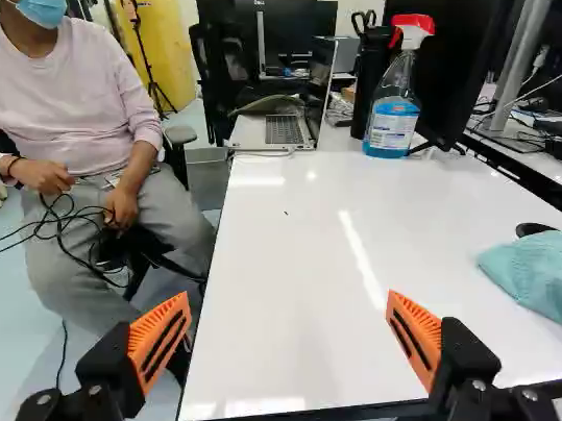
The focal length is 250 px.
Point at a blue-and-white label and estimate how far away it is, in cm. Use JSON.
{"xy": [395, 119], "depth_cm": 54.8}
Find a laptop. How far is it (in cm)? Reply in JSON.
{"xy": [293, 129], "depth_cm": 71.0}
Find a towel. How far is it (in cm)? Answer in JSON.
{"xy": [553, 271], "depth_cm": 27.2}
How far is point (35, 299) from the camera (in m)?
1.181
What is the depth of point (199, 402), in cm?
19.9
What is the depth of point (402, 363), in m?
0.228
